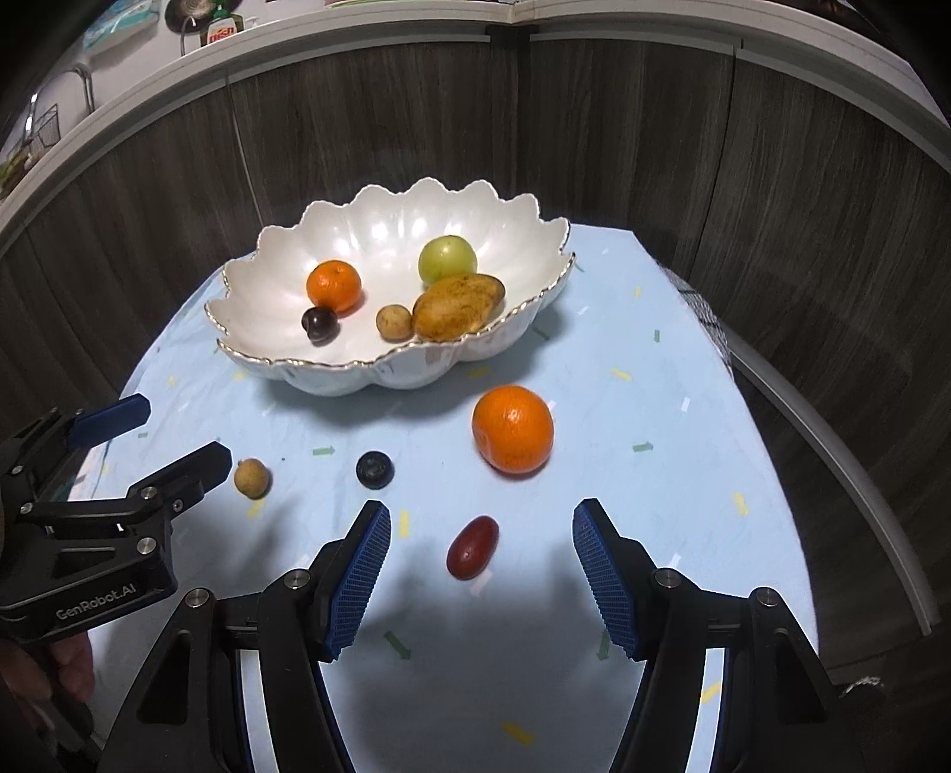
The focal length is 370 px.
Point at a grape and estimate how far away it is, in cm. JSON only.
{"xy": [472, 546], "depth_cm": 15.8}
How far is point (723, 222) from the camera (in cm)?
28.8
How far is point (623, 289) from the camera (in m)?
0.302
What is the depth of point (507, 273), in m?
0.299
